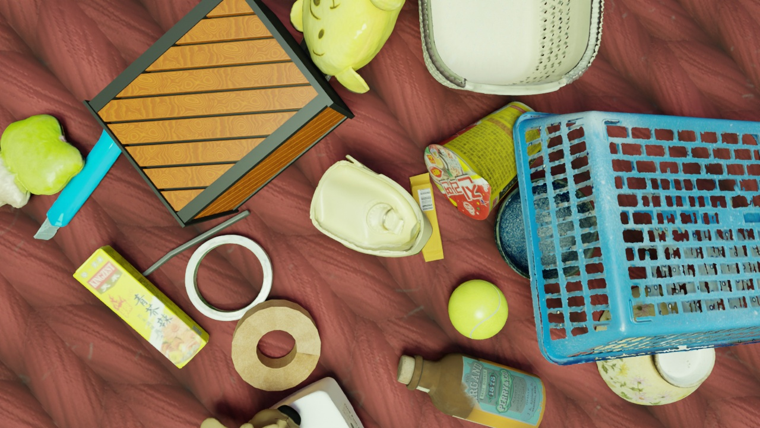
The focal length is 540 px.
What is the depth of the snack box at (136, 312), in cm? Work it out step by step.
Edge pixels: (88, 258), (197, 353)
Actual size ≈ 15.4 cm
Size in pixels = sqrt((197 - 88)^2 + (353 - 258)^2) = 145 px
Distance = focal length * actual size / size in pixels = 540 * 15.4 / 145 = 57.4 cm
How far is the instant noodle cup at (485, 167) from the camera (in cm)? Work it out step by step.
Edge pixels: (426, 166), (533, 110)
Actual size ≈ 13.4 cm
Size in pixels = sqrt((533 - 426)^2 + (166 - 110)^2) = 121 px
Distance = focal length * actual size / size in pixels = 540 * 13.4 / 121 = 59.8 cm
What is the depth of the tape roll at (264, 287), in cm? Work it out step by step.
Edge pixels: (184, 277), (272, 277)
Actual size ≈ 9.8 cm
Size in pixels = 272 - 184 = 88 px
Distance = focal length * actual size / size in pixels = 540 * 9.8 / 88 = 60.1 cm
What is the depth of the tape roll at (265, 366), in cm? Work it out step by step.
Edge pixels: (275, 299), (275, 391)
Actual size ≈ 9.9 cm
Size in pixels = 391 - 299 = 92 px
Distance = focal length * actual size / size in pixels = 540 * 9.9 / 92 = 58.1 cm
